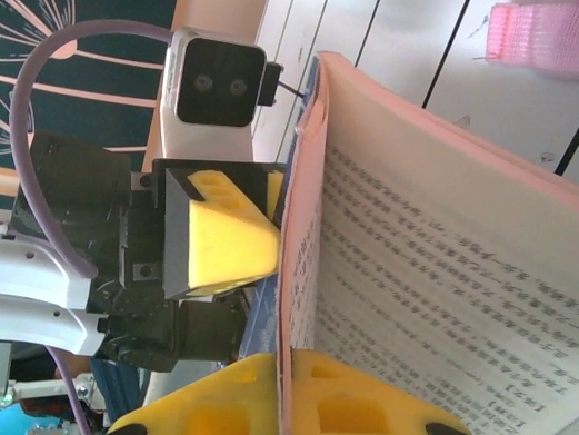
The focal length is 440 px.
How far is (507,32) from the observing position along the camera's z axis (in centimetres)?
21.3

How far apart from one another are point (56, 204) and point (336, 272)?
187mm

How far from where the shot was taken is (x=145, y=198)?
0.214 m

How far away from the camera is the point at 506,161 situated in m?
0.115

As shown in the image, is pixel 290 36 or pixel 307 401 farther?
pixel 290 36

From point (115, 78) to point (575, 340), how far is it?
639mm

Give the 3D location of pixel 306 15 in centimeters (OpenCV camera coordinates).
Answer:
(1.7, -21.0, 45.3)

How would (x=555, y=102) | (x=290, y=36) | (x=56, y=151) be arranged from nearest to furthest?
(x=555, y=102), (x=56, y=151), (x=290, y=36)

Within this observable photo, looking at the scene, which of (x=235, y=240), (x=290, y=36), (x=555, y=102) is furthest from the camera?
(x=290, y=36)

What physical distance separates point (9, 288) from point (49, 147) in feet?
0.386

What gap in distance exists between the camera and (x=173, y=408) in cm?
6.7

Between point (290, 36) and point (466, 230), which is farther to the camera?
point (290, 36)

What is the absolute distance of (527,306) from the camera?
0.124 meters

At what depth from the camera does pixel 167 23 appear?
60.8 cm

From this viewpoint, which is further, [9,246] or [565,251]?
[9,246]

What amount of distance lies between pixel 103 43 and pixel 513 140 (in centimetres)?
57.0

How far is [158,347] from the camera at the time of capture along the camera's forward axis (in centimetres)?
41.2

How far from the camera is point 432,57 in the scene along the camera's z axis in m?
0.263

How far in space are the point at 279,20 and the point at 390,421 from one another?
535mm

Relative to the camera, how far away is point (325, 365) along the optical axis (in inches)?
3.21

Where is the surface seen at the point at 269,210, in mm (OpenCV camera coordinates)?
(-10, -3, 213)

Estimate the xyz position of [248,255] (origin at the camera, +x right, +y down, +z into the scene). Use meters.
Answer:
(-0.015, 0.014, 0.158)

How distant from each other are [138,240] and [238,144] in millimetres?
72
